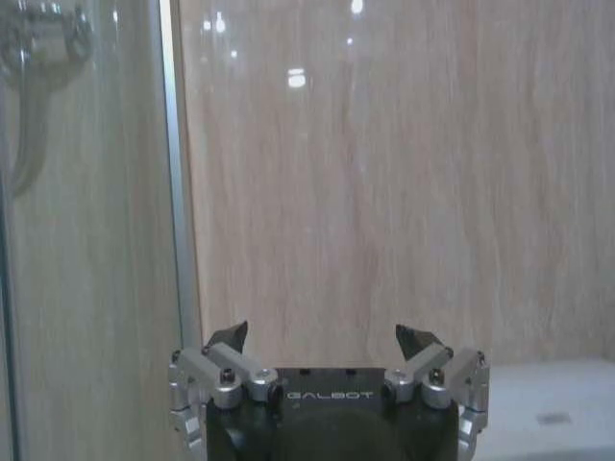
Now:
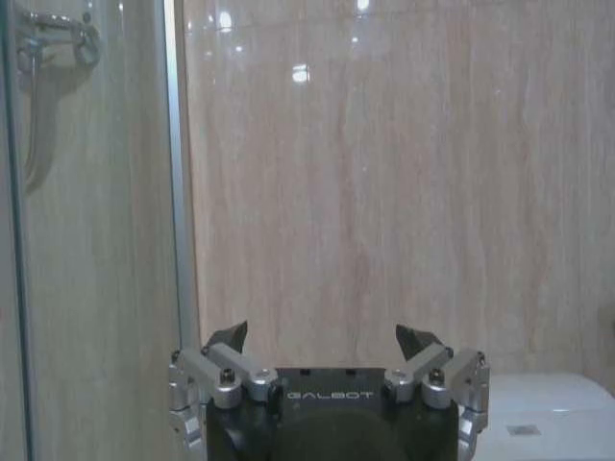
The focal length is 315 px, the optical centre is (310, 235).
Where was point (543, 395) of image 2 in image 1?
[567, 382]
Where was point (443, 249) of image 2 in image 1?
[454, 236]
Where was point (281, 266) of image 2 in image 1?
[286, 260]
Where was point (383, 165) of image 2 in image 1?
[390, 151]
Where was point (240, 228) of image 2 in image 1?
[243, 222]
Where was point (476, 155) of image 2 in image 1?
[485, 137]
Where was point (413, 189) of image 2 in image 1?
[422, 175]
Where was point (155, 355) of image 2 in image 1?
[156, 359]
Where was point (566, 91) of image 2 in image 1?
[577, 68]
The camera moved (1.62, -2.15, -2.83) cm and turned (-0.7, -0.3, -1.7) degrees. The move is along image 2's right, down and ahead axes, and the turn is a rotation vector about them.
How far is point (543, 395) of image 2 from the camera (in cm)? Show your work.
In image 1: (567, 382)
Lens distortion: small, but non-square pixels can throw off triangulation
Depth by eye ≈ 54.3 cm
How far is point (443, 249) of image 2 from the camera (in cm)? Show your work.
In image 1: (454, 236)
Lens distortion: small
With the camera's turn undone = (454, 236) rotated by (0.7, 0.3, 1.7) degrees = (456, 236)
Shift in x = 456 − 443 = 13 px
Pixels from centre = 456 − 310 = 146 px
Depth = (focal length × move right − pixels from centre × move ahead) / shift = (315 × 1.62 − 146 × (-2.83)) / 13 = (510.3 − (-413.18)) / 13 = 923.48 / 13 = 71.0 cm
